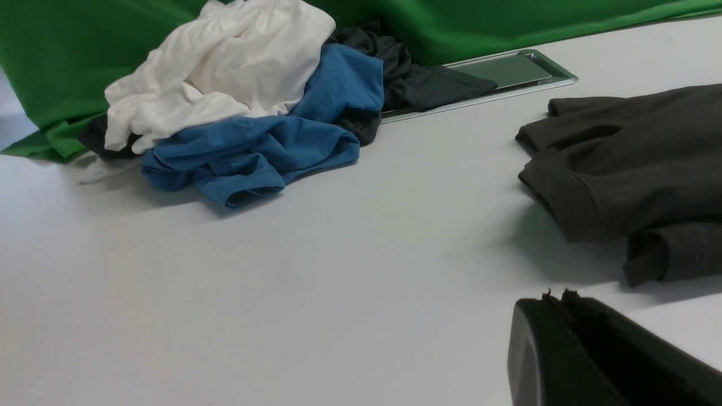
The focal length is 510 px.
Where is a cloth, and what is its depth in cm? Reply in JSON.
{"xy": [241, 155], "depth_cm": 45.8}
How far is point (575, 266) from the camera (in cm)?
33.0
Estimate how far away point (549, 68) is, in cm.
59.0
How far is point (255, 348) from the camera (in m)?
0.314
